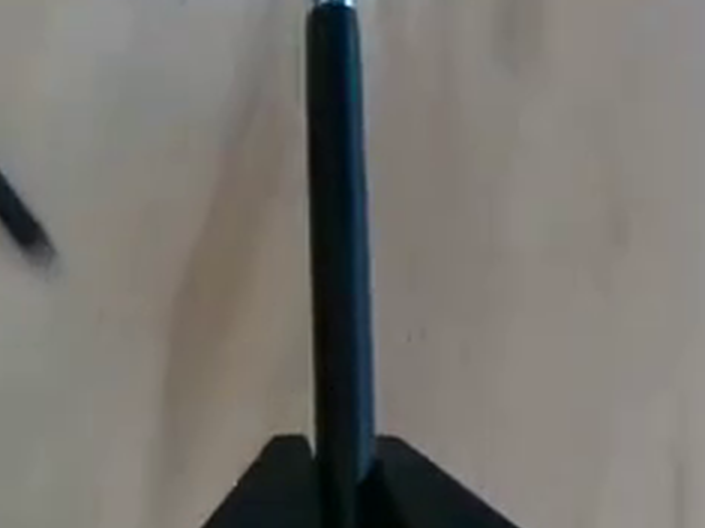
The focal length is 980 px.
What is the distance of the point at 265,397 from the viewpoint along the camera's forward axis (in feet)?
0.48

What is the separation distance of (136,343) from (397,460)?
0.06 m

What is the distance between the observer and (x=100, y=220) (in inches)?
6.00

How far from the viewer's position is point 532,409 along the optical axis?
0.15 m

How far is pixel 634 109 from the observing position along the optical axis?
0.585ft

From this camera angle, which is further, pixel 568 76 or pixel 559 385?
pixel 568 76

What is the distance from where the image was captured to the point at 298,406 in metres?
0.15

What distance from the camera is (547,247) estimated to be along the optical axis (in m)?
0.16

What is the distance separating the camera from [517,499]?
0.482 feet

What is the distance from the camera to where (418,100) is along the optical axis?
171 mm

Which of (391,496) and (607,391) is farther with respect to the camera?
(607,391)

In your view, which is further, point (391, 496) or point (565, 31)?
point (565, 31)

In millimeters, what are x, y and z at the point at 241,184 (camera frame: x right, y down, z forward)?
(-18, -13, 159)

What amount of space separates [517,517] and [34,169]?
93mm

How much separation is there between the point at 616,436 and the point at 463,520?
7.7 centimetres

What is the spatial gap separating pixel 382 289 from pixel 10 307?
5.8cm

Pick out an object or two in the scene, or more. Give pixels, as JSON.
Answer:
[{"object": "thin dark makeup brush", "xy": [328, 127]}]

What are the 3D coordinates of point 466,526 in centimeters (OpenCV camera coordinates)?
(0.9, 2.2, 8.2)
